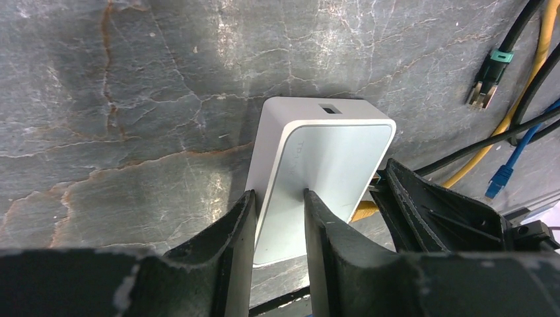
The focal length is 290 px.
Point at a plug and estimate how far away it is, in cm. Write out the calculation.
Location: (498, 181)
Edge pixels: (486, 197), (510, 167)
Apparent size = sqrt((510 - 486)**2 + (197 - 167)**2) = 38 px
True size ~ 3.7 cm
Distance from the camera = focal length * true size / apparent size = 290 * 3.7 / 38 = 28.2 cm
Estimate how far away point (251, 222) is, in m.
0.10
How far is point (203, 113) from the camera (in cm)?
12.1
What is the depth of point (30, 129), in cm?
9.6
